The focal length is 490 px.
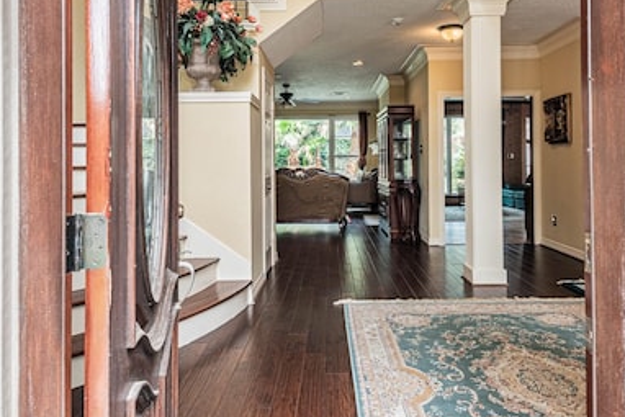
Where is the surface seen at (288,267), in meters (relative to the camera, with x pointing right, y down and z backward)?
(-0.24, 0.59, -5.22)

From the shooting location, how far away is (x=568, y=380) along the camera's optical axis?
2.40 metres

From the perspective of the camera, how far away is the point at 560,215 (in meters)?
5.91

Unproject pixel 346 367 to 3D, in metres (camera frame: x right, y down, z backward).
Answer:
(0.18, 0.81, -2.65)

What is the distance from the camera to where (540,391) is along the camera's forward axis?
230 centimetres

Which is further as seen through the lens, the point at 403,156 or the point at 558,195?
the point at 403,156

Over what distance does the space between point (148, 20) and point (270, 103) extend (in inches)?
154

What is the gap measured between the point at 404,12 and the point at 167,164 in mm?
4017

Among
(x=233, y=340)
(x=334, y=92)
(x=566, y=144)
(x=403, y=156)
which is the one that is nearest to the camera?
(x=233, y=340)

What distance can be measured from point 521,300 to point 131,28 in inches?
143

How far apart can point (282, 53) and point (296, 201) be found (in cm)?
400

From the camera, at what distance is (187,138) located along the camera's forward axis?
3.77m

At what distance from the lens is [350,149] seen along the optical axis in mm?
13230

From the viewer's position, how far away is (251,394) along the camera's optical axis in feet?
7.74

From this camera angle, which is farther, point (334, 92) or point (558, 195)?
point (334, 92)

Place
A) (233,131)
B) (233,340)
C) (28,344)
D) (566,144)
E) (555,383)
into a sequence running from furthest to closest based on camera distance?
1. (566,144)
2. (233,131)
3. (233,340)
4. (555,383)
5. (28,344)

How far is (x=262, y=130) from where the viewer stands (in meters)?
4.55

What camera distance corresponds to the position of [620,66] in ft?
2.11

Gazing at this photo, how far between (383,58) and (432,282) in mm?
3853

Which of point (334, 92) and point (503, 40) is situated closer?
point (503, 40)

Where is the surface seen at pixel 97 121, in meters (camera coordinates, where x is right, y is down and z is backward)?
(-0.36, -0.15, -0.82)

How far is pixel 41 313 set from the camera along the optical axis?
73cm

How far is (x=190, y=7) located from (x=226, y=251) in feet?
6.03
